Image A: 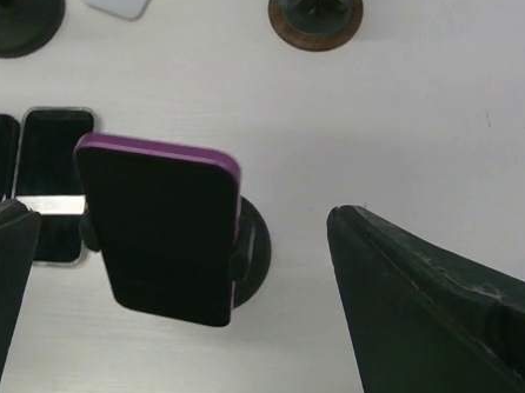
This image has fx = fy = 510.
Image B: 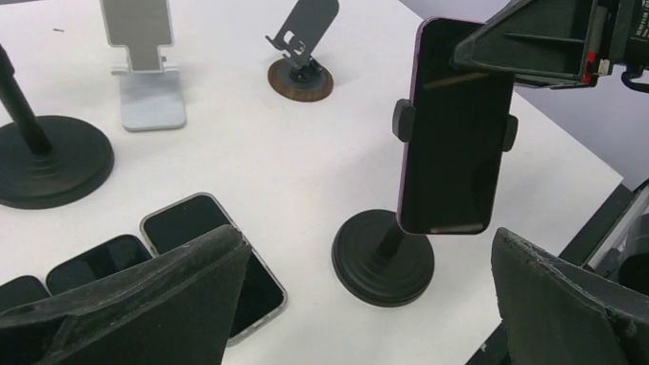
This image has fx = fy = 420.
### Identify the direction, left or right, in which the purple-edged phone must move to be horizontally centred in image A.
right

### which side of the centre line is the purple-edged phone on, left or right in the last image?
right

